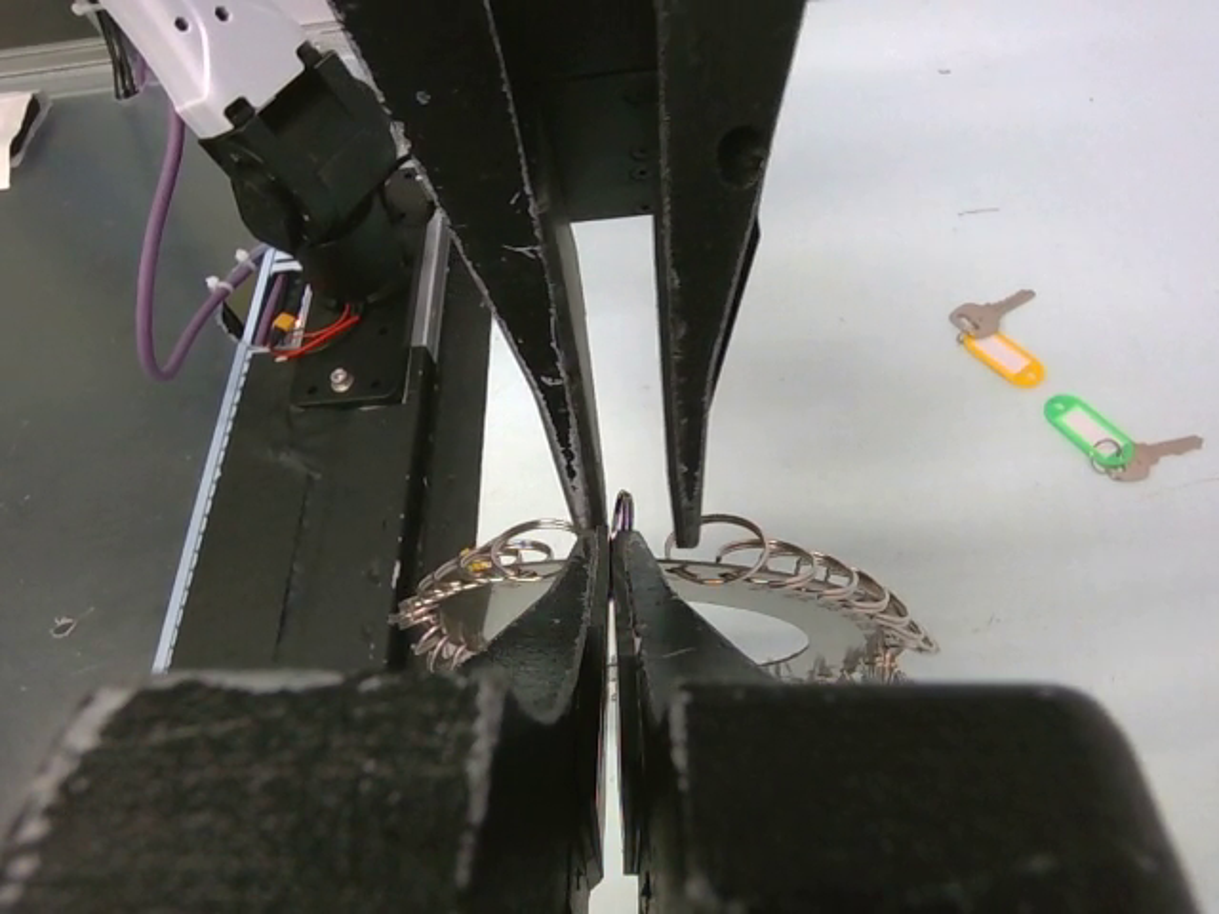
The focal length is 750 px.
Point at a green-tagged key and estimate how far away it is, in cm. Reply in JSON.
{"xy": [1069, 414], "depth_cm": 39.9}
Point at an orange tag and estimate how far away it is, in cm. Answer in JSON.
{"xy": [993, 351], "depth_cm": 42.1}
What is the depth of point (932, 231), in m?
0.469
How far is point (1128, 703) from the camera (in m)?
0.330
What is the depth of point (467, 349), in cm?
47.6
